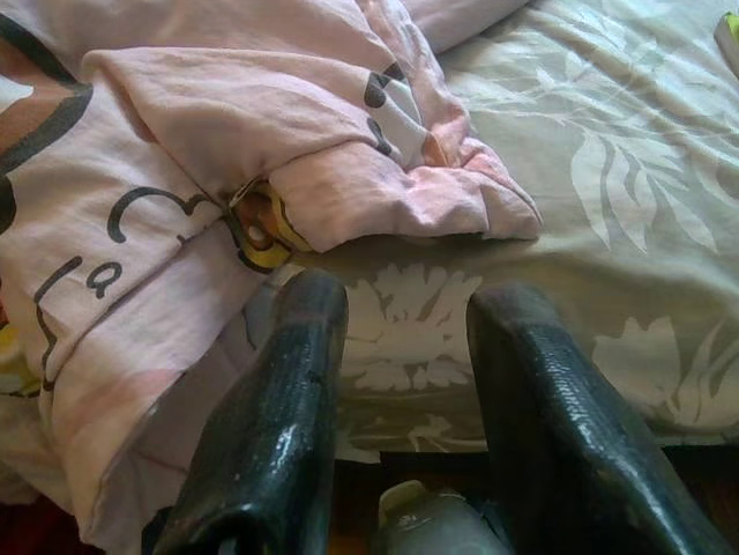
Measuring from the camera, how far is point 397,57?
267 millimetres

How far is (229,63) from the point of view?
228mm

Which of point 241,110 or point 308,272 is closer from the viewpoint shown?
point 308,272

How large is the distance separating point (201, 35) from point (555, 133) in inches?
8.59

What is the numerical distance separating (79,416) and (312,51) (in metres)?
0.205

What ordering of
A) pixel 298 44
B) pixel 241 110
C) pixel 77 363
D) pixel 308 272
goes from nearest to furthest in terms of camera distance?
pixel 308 272, pixel 77 363, pixel 241 110, pixel 298 44

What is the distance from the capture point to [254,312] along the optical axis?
268mm

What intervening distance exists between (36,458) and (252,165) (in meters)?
0.229

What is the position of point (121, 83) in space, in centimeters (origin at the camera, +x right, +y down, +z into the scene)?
(-12.0, -9.4, 22.2)

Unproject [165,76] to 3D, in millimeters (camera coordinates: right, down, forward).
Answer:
(-99, -97, 221)

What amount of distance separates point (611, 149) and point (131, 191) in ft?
0.905

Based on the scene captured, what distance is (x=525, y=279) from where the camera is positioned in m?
0.265

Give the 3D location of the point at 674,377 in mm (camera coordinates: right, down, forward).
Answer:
(177, 57, 271)

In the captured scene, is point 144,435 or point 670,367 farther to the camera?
point 670,367

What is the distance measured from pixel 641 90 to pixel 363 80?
0.694 feet

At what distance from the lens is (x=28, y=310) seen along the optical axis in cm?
19.3

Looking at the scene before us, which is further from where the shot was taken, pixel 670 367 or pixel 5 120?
pixel 670 367

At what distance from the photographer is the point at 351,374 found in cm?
29.6

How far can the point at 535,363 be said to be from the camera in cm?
6.7

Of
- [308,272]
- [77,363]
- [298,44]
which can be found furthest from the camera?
[298,44]

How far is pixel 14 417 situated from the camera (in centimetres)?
26.2

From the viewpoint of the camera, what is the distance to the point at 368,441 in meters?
0.405

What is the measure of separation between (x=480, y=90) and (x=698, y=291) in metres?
0.187
